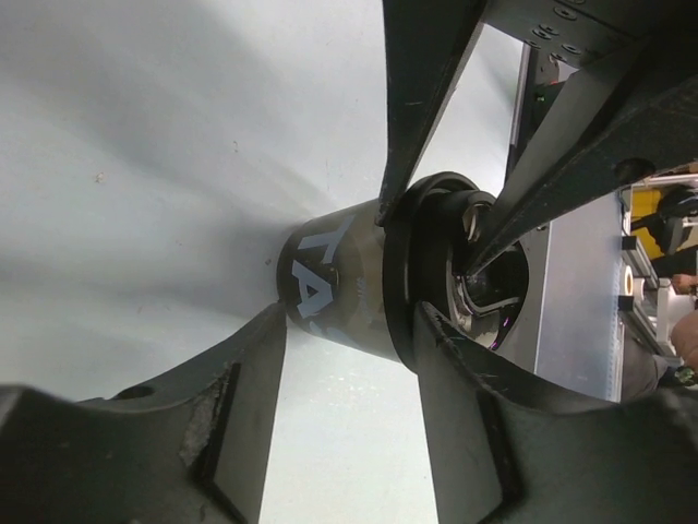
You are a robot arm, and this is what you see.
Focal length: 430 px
- Let me know how far beyond the point at (430, 389) the point at (240, 176) sits along the viewing direction. Answer in a sentence.
- Behind the point at (430, 389), at a greater camera distance, sits the point at (240, 176), by 3.8 inches.
- From this vantage point, how far off is the point at (39, 211)? Answer in a sentence.
- Looking through the camera, the point at (39, 211) is about 6.0 inches away.
- The point at (479, 73) is it farther from camera than the point at (8, 226)? Write 1 for yes and 0 for no.
- 1
- Work out how far the point at (418, 405) is from the camera's viewpoint. Answer in a sentence.
- The point at (418, 405) sits 12.5 inches from the camera.
- What's the distance from my viewpoint to the point at (333, 231)? Answer in a sentence.
- From where the picture was taken, the point at (333, 231) is about 7.9 inches away.
